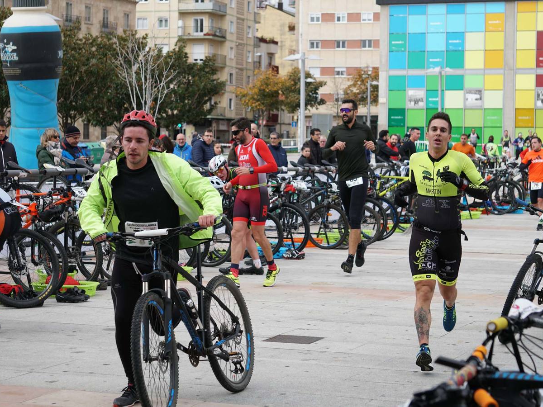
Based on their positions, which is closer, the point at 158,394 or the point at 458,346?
the point at 158,394

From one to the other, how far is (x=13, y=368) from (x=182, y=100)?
63910 millimetres

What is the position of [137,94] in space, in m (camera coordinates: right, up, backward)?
(-8.93, 7.27, -64.24)

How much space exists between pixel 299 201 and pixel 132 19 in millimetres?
65103

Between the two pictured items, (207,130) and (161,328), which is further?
(207,130)

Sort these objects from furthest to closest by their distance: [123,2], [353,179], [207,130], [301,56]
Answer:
[123,2], [301,56], [207,130], [353,179]

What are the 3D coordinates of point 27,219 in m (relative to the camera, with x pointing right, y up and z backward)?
(-2.70, -0.17, -10.62)

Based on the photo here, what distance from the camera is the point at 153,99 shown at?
6881 cm

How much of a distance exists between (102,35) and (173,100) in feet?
38.8

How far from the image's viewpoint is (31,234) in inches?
372

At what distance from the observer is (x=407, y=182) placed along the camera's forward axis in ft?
25.5

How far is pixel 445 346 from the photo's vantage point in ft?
25.6

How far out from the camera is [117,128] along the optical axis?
5976 centimetres

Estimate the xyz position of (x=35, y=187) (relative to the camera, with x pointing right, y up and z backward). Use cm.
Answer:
(-348, 24, -1416)

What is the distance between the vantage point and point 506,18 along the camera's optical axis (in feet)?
215

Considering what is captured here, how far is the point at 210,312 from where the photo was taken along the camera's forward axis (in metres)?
6.09

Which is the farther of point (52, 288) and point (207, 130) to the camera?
point (207, 130)

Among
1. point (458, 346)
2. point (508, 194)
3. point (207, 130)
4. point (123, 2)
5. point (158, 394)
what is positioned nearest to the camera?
point (158, 394)

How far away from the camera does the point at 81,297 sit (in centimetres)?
1026

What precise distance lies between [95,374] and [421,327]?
238 cm

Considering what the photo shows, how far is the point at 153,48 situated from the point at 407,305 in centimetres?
5709

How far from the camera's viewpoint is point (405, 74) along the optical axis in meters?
67.3

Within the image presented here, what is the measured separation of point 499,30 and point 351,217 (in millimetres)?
56009
